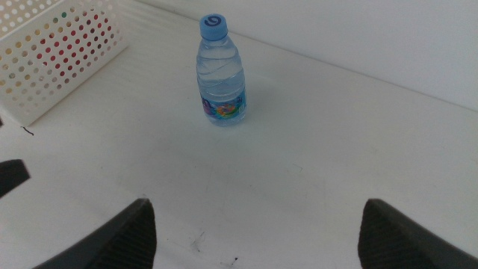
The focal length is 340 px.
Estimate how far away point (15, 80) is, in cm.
46.4
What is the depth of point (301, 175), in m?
0.454
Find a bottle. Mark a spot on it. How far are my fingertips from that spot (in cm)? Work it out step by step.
Where the fingertips would meet: at (254, 227), depth ~ 11.9 cm
Bottle: at (221, 83), depth ~ 43.5 cm
Forward = object depth - fingertip depth = 43.5 - 11.9 = 31.6 cm
Right of the fingertips ~ -2.4 cm
Down from the fingertips ~ -10.0 cm
Distance = sqrt(forward**2 + right**2 + down**2) = sqrt(31.6**2 + (-2.4)**2 + (-10.0)**2) = 33.2 cm
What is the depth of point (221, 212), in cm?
42.5
